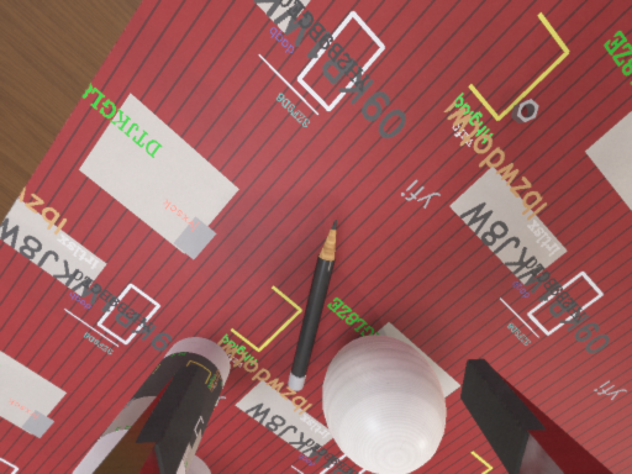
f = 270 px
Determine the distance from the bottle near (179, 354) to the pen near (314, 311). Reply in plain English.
The bottle near (179, 354) and the pen near (314, 311) are 8.7cm apart.
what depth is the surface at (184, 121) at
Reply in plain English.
Along the camera's viewing axis, the surface at (184, 121) is 14.9cm out.
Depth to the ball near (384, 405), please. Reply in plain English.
In camera coordinates, the ball near (384, 405) has a depth of 12.6cm.
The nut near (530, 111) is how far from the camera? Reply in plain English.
Relative to the camera, the nut near (530, 111) sits at a depth of 14.4cm.
